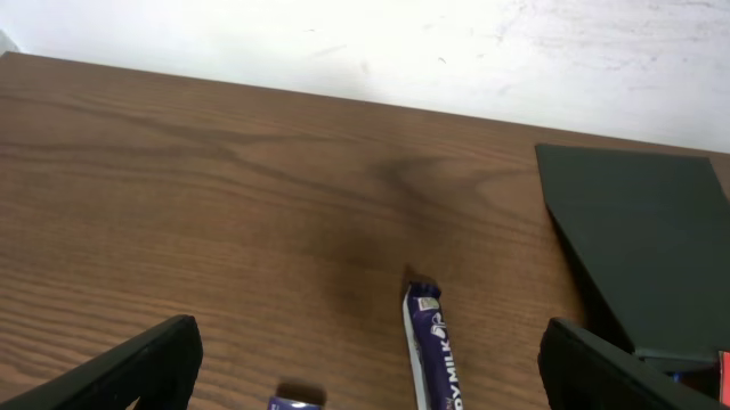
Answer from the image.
how far should the hand go to the side and up or down to be in front of the dark blue chocolate bar at [429, 346]
In inches, please. Roughly is fine. Right 2 inches, then down 6 inches
